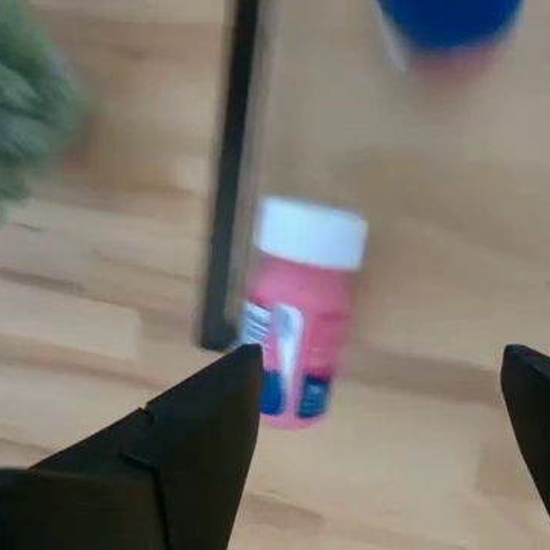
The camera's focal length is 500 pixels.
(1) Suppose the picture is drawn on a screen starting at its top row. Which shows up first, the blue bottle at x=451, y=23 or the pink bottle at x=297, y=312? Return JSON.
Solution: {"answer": "the blue bottle"}
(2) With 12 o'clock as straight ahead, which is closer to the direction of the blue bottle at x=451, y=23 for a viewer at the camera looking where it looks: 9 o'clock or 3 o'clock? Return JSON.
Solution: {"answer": "3 o'clock"}
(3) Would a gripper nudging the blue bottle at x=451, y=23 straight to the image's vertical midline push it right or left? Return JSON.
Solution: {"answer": "left"}
